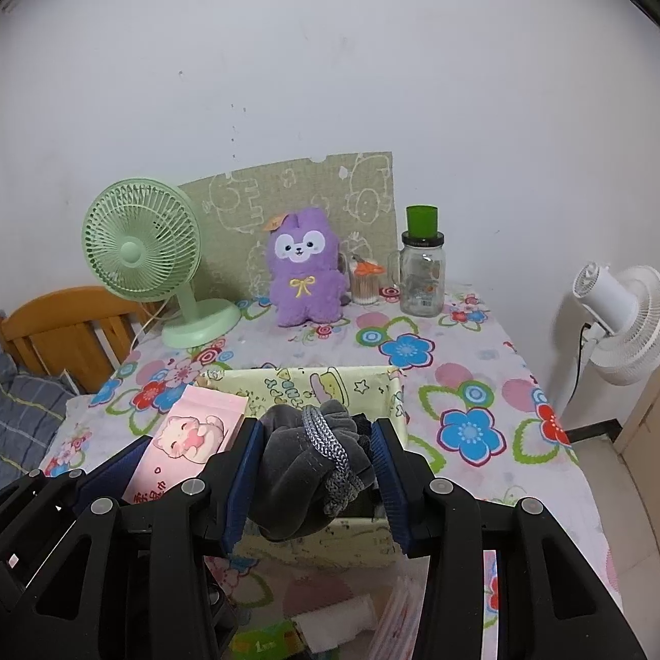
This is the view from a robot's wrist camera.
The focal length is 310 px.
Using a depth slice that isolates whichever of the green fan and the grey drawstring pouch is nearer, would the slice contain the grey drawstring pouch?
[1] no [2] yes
2
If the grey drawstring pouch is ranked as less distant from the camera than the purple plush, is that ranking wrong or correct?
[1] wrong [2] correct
2
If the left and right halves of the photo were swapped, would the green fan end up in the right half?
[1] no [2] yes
2
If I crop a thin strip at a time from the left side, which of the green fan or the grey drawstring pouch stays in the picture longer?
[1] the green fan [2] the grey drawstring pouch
2
